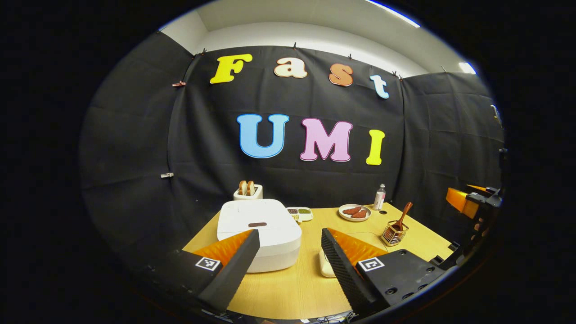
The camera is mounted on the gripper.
<question>What's the range from the camera to the rice cooker near (276, 231)? Roughly is fine.</question>
<answer>14 inches</answer>
<question>How far is point (339, 145) from where the picture was taken? Roughly is fine.</question>
<answer>36 inches</answer>
<question>What distance is point (366, 108) from the camera at? Roughly is fine.</question>
<answer>34 inches</answer>
<question>Roughly how far is point (266, 176) from the rice cooker near (276, 231) in the actual scene? Roughly is fine.</question>
<answer>24 inches</answer>
<question>whats closer to the camera point (266, 176) or point (328, 266)</question>
<answer>point (328, 266)</answer>
<question>Depth estimate for point (335, 139), please. Roughly is fine.</question>
<answer>35 inches</answer>
<question>Checking: how far is point (279, 123) from point (339, 145)? Roughly is fine.</question>
<answer>17 inches</answer>
<question>If you stretched a string from point (199, 186) straight to point (335, 139), how long would it be? Roughly is fine.</question>
<answer>39 inches</answer>
